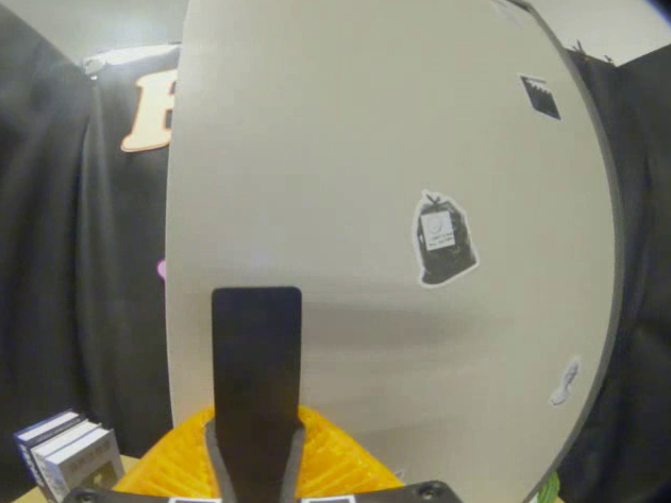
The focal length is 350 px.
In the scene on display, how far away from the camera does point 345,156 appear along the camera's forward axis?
6.96 inches

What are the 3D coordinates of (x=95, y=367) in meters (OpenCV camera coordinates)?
(-0.613, 0.352, 0.704)

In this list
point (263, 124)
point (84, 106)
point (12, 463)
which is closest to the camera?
point (263, 124)

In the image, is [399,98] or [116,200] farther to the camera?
[116,200]

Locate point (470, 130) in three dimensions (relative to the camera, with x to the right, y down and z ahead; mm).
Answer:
(88, -86, 196)

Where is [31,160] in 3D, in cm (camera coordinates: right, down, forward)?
(-69.4, -26.7, 56.0)

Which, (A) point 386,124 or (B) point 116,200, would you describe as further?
(B) point 116,200

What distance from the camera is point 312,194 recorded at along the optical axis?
171 mm

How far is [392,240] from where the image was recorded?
177 millimetres

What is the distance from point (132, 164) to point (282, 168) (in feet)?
2.646

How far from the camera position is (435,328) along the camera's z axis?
0.177 m

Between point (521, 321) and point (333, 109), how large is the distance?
0.180 meters

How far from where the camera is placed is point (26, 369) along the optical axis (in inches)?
19.69

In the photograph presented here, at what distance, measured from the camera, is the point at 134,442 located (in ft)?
2.245

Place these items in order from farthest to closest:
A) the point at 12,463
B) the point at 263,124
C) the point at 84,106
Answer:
the point at 84,106, the point at 12,463, the point at 263,124

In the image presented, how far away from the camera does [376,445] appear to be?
16.2 centimetres

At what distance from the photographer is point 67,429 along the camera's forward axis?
35.1 cm

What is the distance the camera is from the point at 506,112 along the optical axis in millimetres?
205

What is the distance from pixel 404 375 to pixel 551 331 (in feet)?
0.374

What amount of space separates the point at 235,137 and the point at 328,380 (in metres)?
0.147

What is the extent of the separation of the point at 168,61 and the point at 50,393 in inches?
44.27

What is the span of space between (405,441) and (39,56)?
110.8cm

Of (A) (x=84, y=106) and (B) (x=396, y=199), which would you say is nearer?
(B) (x=396, y=199)
